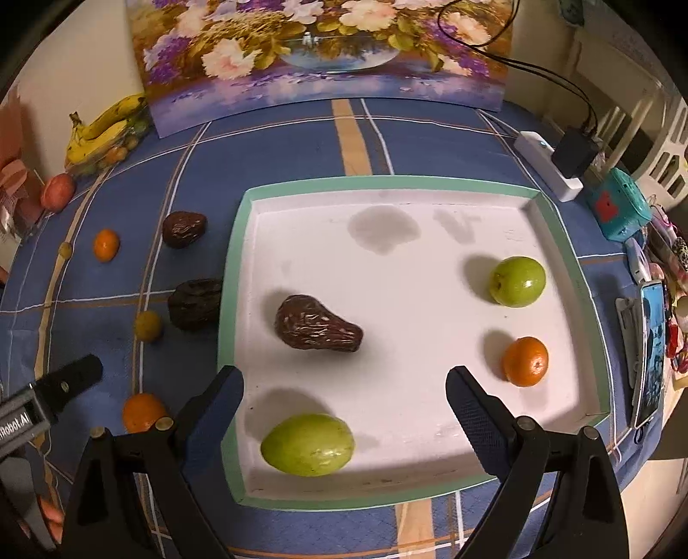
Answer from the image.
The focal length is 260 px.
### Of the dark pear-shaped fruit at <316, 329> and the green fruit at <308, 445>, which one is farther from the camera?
the dark pear-shaped fruit

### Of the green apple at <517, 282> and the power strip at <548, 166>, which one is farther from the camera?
the power strip

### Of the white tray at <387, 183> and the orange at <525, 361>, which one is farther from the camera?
the white tray

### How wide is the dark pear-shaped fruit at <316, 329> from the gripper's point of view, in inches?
Probably around 1.1 in.

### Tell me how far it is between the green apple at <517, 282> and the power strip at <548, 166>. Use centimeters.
Roughly 23.5 cm.

